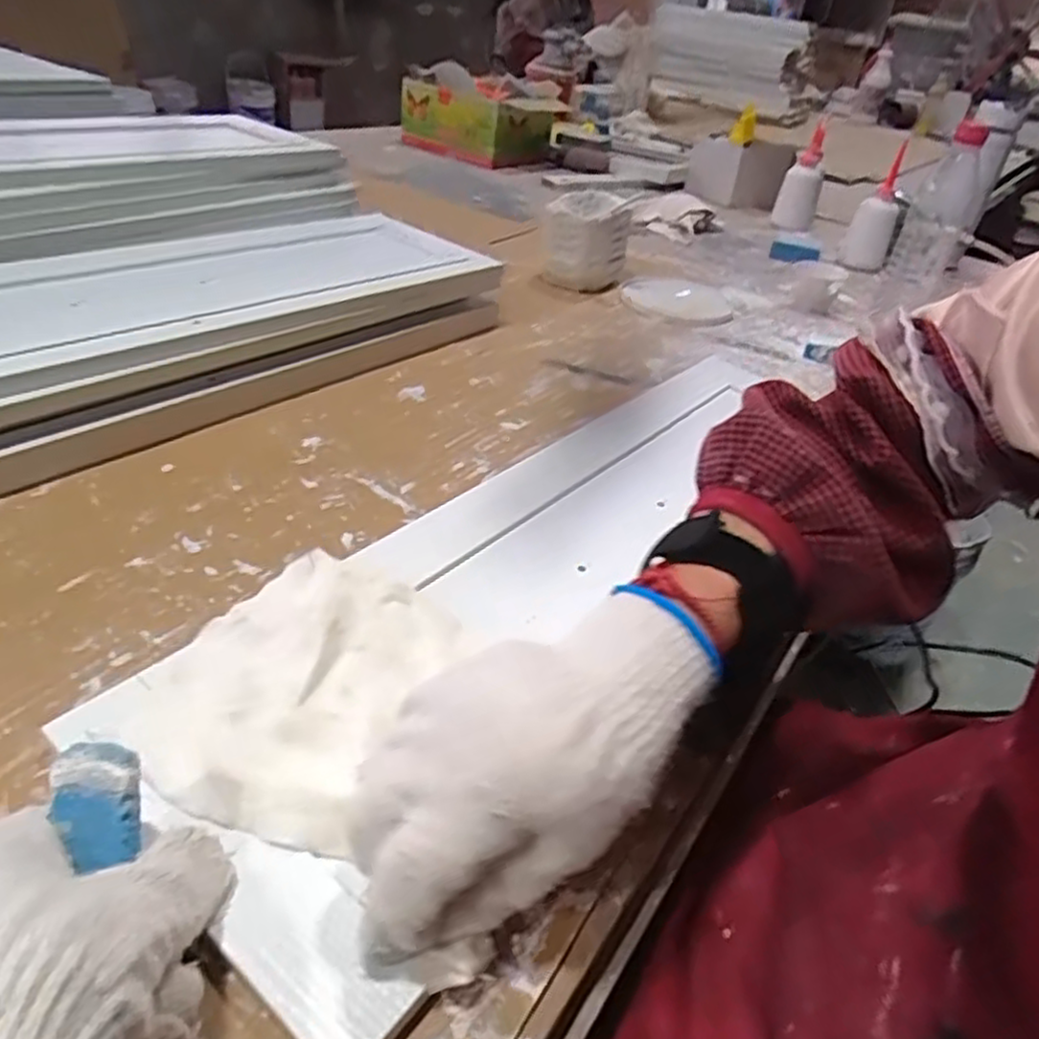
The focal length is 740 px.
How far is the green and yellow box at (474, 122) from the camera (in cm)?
140.4
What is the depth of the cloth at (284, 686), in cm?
31.6
